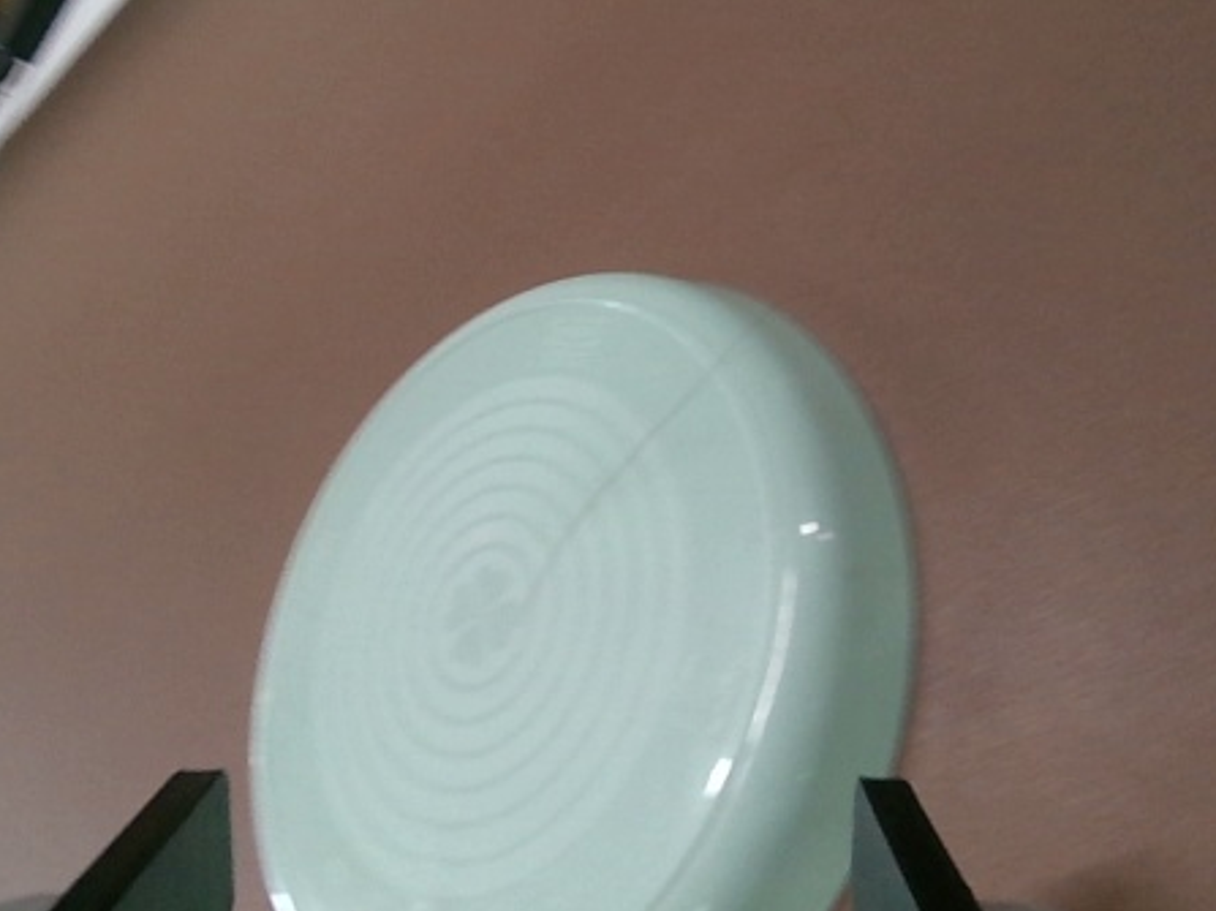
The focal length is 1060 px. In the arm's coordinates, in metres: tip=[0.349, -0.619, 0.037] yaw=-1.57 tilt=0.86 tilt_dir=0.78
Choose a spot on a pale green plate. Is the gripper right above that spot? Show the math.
Pale green plate: pixel (591, 645)
Where the gripper would land: (645, 812)
Offset right in the picture ≈ -0.012 m
Offset up in the picture ≈ 0.031 m
Picture right, in the arm's axes = (cos(yaw), sin(yaw)) = (cos(-1.57), sin(-1.57)) = (0.001, -1.000)
Picture up, in the arm's axes = (-sin(yaw), cos(yaw)) = (1.000, 0.001)
Move = offset right · picture right + offset up · picture up = -0.012 · (0.001, -1.000) + 0.031 · (1.000, 0.001) = (0.031, 0.012) m
Goal = tip + move = (0.349, -0.619) + (0.031, 0.012) = (0.380, -0.607) m
Distance to move = √(0.031² + 0.012²) = 0.033 m
Lined up (within 0.02 m)? 0.033 ≥ 0.02, so no
